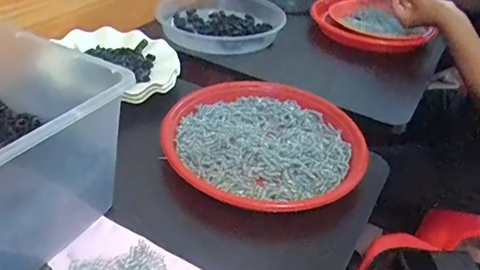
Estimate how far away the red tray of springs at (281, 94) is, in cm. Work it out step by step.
Edges: (159, 132), (368, 161)
Real size ≈ 25.3 cm
Size in the image = √((368 − 159)² + (161 − 132)²) = 211 px
Focal length ≈ 440 px
Depth = focal length × real size / size in the image = 440 × 25.3 / 211 = 52.8 cm
